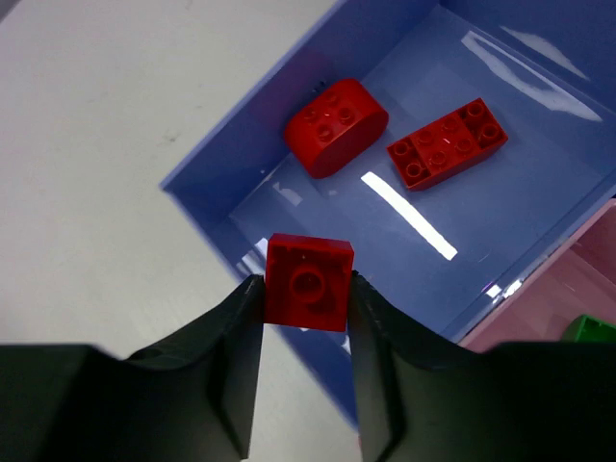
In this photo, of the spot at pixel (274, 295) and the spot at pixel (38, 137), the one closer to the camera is the spot at pixel (274, 295).
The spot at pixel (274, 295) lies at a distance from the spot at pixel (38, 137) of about 0.348 metres.
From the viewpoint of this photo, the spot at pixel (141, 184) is 0.314 metres away.
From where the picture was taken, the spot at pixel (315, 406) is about 0.240 metres away.
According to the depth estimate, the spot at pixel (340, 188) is 0.261 metres from the camera.
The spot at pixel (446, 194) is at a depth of 0.240 metres.
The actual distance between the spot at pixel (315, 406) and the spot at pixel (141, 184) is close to 0.220 metres.
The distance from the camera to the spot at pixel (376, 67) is 0.270 metres.
